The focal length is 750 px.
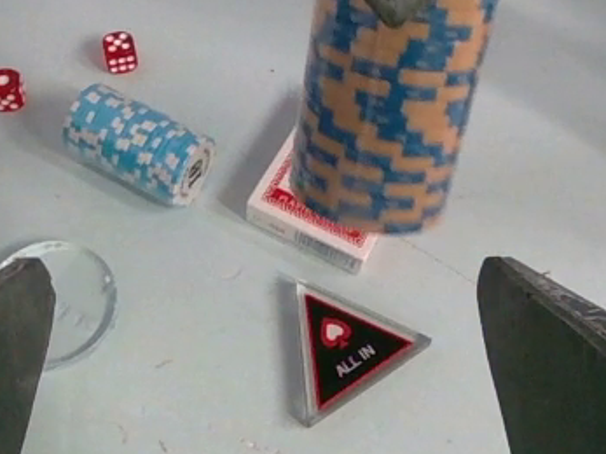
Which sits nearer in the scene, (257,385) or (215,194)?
(257,385)

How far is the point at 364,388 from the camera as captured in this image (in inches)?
13.72

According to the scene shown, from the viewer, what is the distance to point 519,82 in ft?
1.486

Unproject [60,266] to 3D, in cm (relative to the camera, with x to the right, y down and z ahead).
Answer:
(-11.9, 1.9, 36.3)

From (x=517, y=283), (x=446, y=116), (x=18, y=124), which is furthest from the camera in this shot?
(x=18, y=124)

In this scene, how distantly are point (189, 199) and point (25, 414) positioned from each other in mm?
258

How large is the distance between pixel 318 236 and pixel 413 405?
0.090 m

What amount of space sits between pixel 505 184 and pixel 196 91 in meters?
0.181

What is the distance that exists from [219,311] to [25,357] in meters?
0.233

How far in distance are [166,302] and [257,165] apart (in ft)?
0.302

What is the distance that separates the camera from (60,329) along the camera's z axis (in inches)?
13.71

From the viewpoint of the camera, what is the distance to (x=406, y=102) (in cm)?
15.5

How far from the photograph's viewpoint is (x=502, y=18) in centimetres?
47.8

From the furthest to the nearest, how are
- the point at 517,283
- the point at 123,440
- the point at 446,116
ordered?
the point at 123,440 > the point at 446,116 > the point at 517,283

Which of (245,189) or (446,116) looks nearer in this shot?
(446,116)

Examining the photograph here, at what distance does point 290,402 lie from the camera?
347mm

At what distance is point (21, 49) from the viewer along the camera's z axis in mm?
430

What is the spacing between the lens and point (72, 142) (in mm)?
372

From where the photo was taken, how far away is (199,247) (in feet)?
1.246

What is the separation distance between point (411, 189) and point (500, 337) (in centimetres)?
4.3

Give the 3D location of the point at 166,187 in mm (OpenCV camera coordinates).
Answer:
(-67, -19, 363)

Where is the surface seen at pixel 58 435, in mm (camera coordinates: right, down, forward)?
(-108, 91, 329)

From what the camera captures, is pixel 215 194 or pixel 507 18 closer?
pixel 215 194
